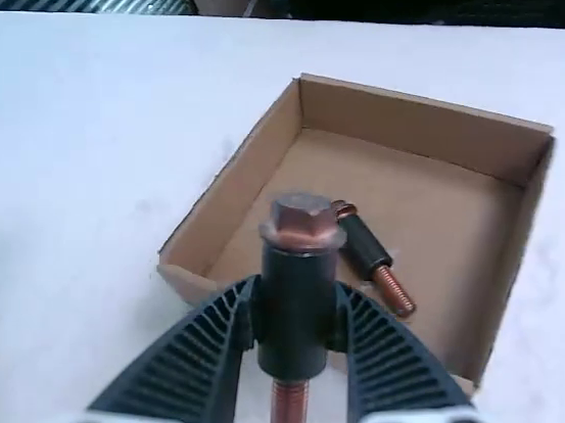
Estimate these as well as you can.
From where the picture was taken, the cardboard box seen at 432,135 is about 276mm away.
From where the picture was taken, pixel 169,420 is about 79mm away.
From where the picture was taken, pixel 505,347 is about 214mm away.
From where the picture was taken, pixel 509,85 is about 320mm away.
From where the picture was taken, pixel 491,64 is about 336mm away.
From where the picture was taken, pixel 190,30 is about 434mm away.
